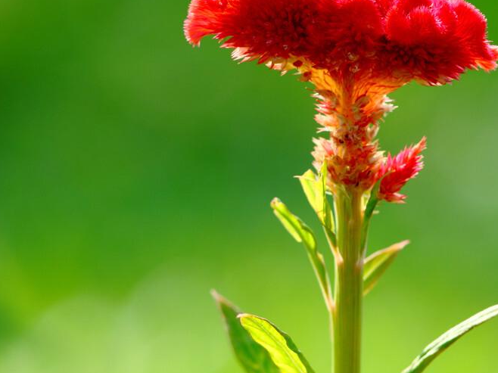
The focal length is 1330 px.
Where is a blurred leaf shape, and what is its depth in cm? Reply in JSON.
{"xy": [306, 242], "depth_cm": 32.5}
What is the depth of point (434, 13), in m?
0.298
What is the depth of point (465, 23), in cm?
30.1
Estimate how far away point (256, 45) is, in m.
0.301
